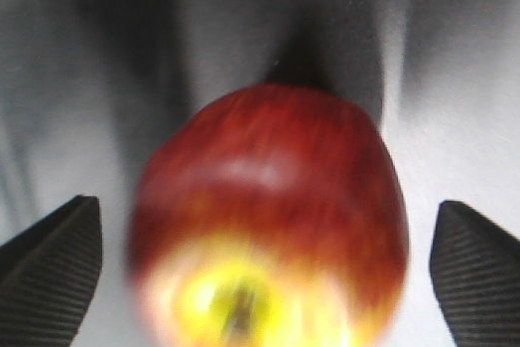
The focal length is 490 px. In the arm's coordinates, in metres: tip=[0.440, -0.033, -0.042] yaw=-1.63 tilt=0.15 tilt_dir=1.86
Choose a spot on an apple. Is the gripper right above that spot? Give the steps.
Apple: pixel (270, 228)
Going straight down, the gripper lands at: (278, 229)
Offset right in the picture ≈ 0.000 m
Offset up in the picture ≈ 0.014 m
Picture right, in the arm's axes = (cos(yaw), sin(yaw)) = (cos(-1.63), sin(-1.63)) = (-0.059, -0.998)
Picture up, in the arm's axes = (-sin(yaw), cos(yaw)) = (0.998, -0.059)
Move = offset right · picture right + offset up · picture up = 0.000 · (-0.059, -0.998) + 0.014 · (0.998, -0.059) = (0.014, -0.001) m
Goal = tip + move = (0.440, -0.033) + (0.014, -0.001) = (0.454, -0.034) m
Length of the move = √(0.014² + (-0.001)²) = 0.014 m
Lined up (within 0.02 m)? 0.014 < 0.02, so yes
